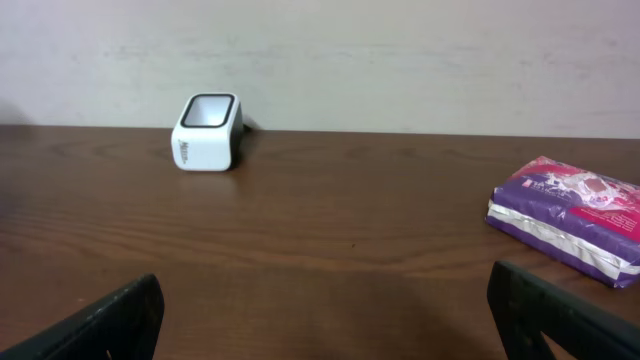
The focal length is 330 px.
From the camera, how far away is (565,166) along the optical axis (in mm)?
384

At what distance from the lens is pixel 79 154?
548 millimetres

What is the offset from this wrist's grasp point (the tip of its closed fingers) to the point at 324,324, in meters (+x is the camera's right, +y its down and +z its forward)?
(0.006, 0.086, 0.174)

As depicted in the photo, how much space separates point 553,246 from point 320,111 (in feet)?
1.311

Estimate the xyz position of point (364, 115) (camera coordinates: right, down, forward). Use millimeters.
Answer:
(85, -113, 581)

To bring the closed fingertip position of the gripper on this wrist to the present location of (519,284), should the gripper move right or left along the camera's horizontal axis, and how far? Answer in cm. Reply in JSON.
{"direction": "right", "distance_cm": 5.1}

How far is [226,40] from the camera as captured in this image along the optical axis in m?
0.541

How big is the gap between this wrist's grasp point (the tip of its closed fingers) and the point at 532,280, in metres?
0.056

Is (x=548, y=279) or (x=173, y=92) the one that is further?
(x=173, y=92)

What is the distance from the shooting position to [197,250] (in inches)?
13.60

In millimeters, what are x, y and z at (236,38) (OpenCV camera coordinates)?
(-134, -233, 537)

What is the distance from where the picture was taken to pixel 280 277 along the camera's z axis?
0.312 m

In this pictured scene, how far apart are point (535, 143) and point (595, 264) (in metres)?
0.321

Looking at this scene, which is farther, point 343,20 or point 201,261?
point 343,20

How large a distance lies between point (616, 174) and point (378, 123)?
1.166 feet

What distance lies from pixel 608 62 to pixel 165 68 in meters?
0.722

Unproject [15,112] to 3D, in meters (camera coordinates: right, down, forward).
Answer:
(-0.623, -0.137, 0.664)

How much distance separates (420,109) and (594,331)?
0.540 meters

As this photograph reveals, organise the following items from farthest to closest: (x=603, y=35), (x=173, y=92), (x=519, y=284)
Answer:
1. (x=173, y=92)
2. (x=603, y=35)
3. (x=519, y=284)

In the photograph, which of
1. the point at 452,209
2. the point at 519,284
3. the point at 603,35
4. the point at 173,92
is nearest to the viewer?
the point at 519,284

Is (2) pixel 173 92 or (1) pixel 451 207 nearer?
(1) pixel 451 207

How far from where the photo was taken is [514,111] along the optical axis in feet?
1.789

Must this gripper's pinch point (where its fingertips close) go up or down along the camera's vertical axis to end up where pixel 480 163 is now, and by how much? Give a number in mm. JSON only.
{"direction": "up", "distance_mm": 58}

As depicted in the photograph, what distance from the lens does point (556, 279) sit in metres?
0.304

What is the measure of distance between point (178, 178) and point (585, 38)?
0.637 m

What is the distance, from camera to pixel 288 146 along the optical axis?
55.8 cm

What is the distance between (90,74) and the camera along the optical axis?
0.601 metres
